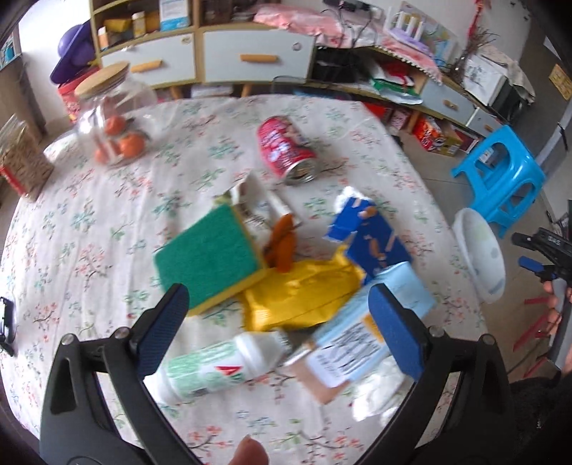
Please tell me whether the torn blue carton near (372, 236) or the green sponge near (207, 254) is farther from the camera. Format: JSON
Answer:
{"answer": "torn blue carton"}
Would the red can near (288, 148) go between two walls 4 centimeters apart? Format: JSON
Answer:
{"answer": false}
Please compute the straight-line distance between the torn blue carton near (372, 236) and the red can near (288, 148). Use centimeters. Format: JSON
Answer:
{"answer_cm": 12.6}
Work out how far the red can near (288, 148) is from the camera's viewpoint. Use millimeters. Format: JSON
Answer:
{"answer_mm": 228}
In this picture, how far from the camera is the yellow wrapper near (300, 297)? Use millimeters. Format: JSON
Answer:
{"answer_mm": 172}
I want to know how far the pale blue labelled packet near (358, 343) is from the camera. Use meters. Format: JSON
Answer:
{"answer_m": 0.133}
